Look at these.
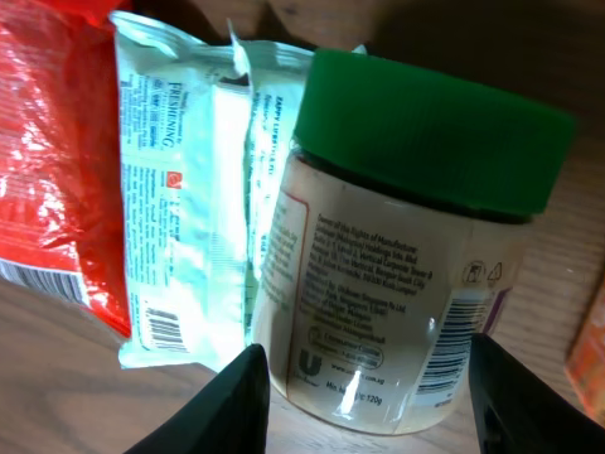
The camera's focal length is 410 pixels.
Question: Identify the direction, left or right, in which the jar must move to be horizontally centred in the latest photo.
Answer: left

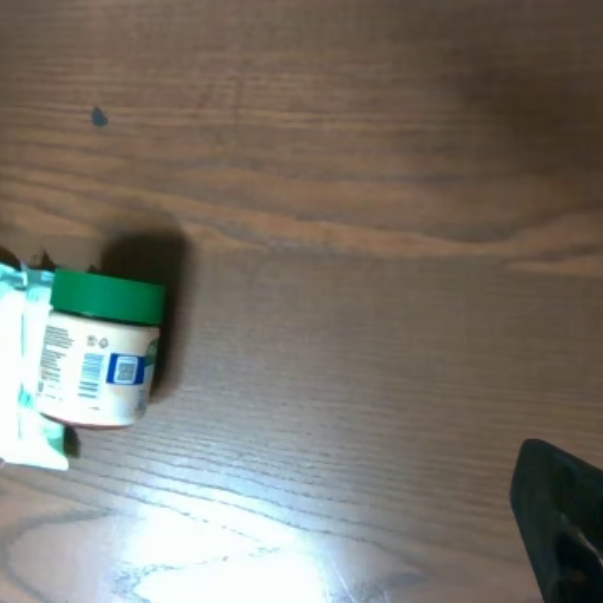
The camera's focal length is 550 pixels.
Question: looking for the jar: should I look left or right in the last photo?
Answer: left

